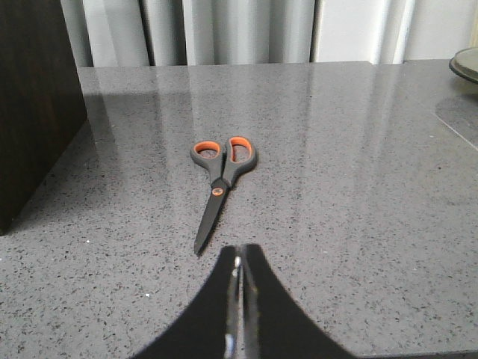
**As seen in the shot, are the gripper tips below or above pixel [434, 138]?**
below

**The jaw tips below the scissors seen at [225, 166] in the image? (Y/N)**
Y

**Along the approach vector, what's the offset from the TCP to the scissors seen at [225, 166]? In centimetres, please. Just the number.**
28.4

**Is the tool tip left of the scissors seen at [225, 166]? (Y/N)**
N

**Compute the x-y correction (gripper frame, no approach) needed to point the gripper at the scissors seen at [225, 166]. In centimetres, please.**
1.5 to the left and 6.6 down

